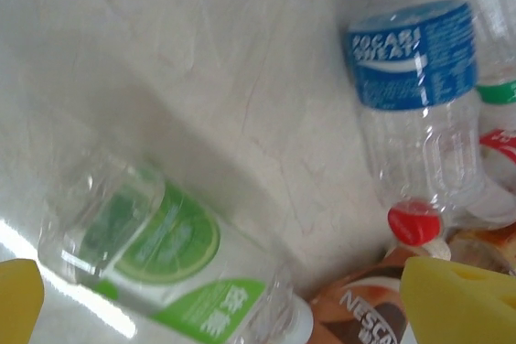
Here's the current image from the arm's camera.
Would you say the blue-labelled bottle located at (411, 44) is less than 10 cm from the gripper's fingertips? Return a boolean.
False
